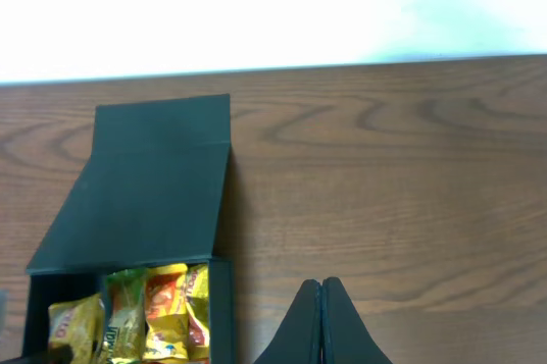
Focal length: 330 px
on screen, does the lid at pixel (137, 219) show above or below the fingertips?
above
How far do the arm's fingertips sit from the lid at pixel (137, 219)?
about 359 mm
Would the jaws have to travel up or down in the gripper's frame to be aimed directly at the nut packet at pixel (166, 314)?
down
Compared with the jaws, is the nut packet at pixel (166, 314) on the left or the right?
left
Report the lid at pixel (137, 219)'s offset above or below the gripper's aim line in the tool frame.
down by 130 mm
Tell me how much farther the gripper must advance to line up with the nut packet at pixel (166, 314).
about 202 mm
